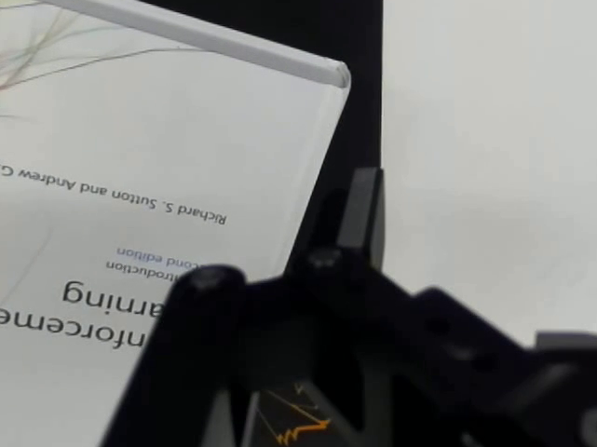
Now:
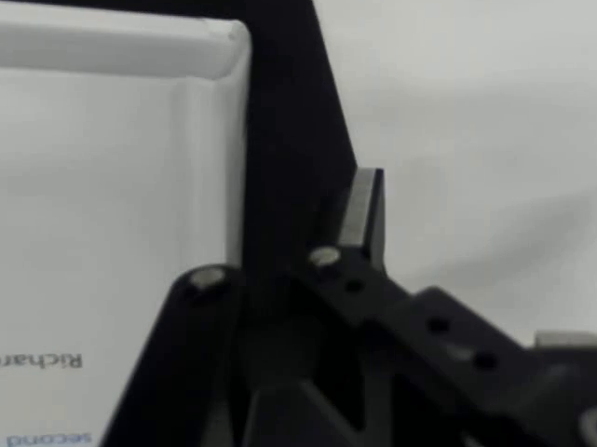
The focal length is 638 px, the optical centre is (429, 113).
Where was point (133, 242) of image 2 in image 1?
[275, 160]
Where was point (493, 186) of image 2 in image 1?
[454, 183]
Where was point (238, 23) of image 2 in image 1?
[343, 64]
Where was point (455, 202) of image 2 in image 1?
[430, 188]
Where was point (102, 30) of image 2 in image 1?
[276, 53]
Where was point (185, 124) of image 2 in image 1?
[320, 106]
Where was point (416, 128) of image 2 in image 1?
[419, 138]
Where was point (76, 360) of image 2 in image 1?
[223, 220]
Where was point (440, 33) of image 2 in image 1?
[442, 89]
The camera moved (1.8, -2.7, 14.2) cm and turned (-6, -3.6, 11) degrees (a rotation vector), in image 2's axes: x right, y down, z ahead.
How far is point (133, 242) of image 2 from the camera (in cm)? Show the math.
In image 1: (275, 160)
Lens distortion: small
Corrected for the turn = (275, 160) rotated by (6, 3.6, -11) degrees = (322, 118)
Disparity in x = 322 - 133 = 189 px
Pixels from centre = 322 - 429 = -107 px
Depth = (focal length × move right - pixels from centre × move ahead) / disparity = (638 × 1.8 - (-107) × 14.2) / 189 = (1148.4 - (-1519.4)) / 189 = 2667.8 / 189 = 14.1 cm
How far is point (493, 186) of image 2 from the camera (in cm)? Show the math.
In image 1: (454, 183)
Lens distortion: small
Corrected for the turn = (454, 183) rotated by (6, 3.6, -11) degrees = (500, 107)
Disparity in y = 107 - 186 = -79 px
Pixels from centre = 107 - 113 = -6 px
Depth = (focal length × move down - pixels from centre × move ahead) / disparity = (638 × (-2.7) - (-6) × 14.2) / (-79) = (-1722.6 - (-85.2)) / (-79) = -1637.4 / (-79) = 20.7 cm
